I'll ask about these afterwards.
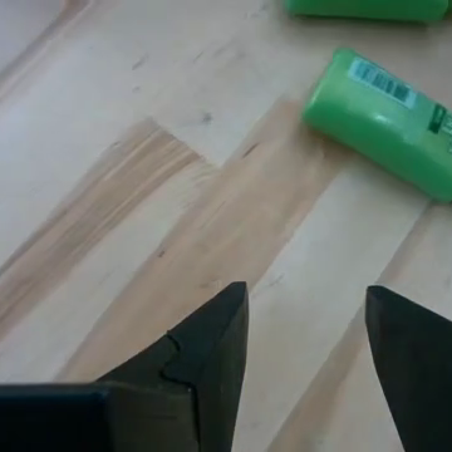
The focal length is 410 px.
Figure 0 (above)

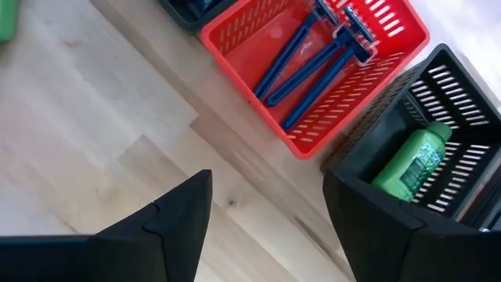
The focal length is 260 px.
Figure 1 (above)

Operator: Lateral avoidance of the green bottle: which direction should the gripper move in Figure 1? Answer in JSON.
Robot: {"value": "left"}
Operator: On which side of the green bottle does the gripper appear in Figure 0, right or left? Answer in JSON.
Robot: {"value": "left"}
